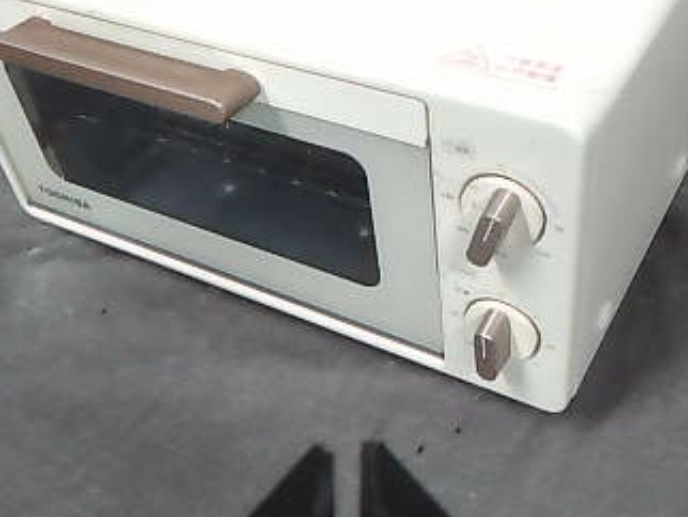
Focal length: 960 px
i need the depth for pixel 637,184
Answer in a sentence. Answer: Pixel 637,184 sits 45.0 cm from the camera.
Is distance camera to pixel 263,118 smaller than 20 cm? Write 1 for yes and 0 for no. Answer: 0
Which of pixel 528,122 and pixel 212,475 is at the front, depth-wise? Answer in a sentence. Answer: Between pixel 212,475 and pixel 528,122, the nearer to the camera turns out to be pixel 528,122.
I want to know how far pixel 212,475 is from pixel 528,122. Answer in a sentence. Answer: Pixel 528,122 lies at a distance from pixel 212,475 of about 25.7 cm.
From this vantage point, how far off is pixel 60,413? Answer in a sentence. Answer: Looking through the camera, pixel 60,413 is about 53.8 cm away.
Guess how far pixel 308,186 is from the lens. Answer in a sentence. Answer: In camera coordinates, pixel 308,186 has a depth of 45.9 cm.
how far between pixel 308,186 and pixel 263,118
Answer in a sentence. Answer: From pixel 308,186 to pixel 263,118 it is 4.2 cm.
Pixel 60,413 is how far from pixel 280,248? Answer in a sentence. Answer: In the real scene, pixel 280,248 and pixel 60,413 are separated by 15.5 cm, point to point.
